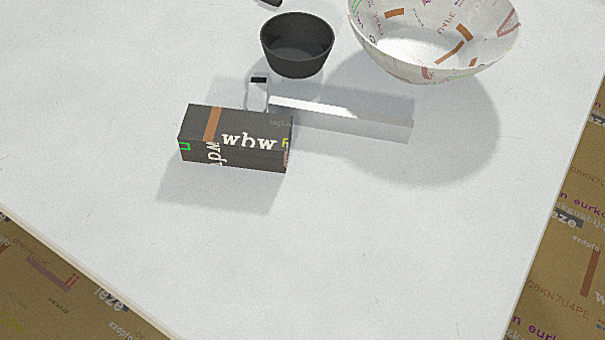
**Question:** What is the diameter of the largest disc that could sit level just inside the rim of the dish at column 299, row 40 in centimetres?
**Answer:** 6cm

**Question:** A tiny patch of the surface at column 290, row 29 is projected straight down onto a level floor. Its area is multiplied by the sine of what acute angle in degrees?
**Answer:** 15 deg

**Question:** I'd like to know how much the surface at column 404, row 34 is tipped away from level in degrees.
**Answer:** 0 deg

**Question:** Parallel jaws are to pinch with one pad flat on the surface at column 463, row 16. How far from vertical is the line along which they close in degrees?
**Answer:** 52 deg

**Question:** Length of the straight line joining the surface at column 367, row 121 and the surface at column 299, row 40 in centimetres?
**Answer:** 13cm

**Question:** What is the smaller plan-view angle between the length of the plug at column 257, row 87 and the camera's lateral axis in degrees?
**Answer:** 89 deg

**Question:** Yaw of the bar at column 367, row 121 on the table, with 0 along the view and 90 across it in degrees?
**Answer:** 84 deg

